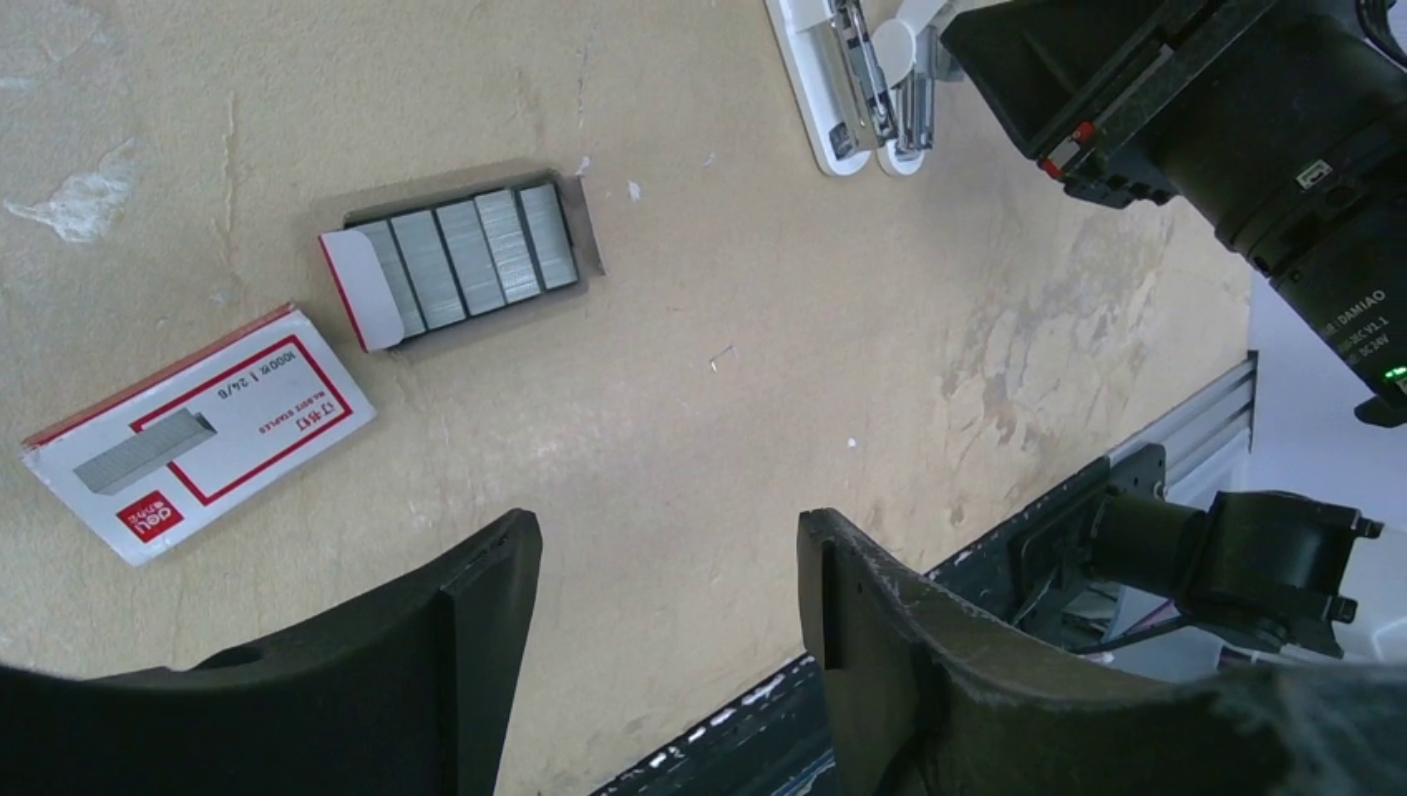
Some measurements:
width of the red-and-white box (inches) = 1.5
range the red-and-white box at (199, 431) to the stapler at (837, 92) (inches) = 10.2
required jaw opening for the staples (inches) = 1.5
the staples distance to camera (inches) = 8.7
